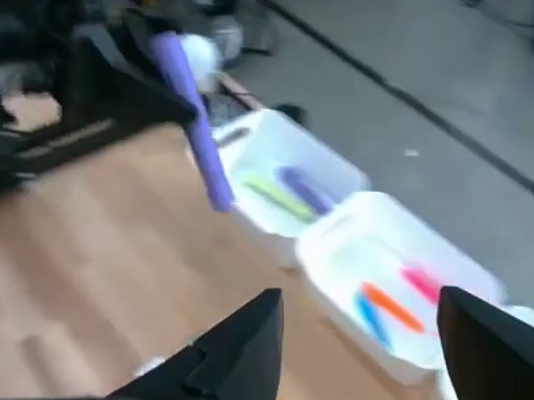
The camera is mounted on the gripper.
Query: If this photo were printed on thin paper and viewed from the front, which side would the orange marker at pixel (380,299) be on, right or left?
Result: Right
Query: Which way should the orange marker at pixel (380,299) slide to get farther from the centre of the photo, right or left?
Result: Right
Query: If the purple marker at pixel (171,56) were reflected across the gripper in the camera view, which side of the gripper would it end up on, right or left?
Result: Right
